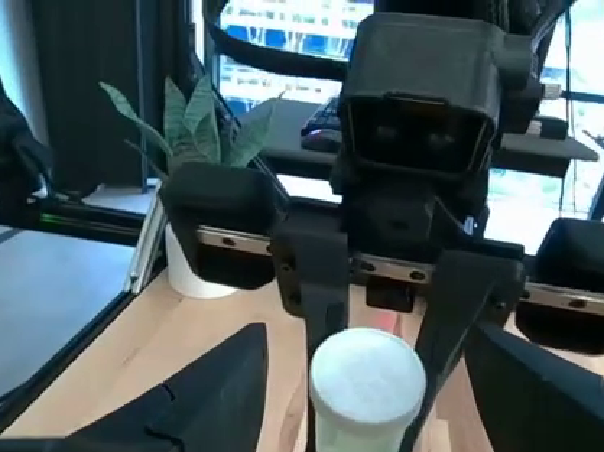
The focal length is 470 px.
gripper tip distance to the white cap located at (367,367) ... 7 millimeters
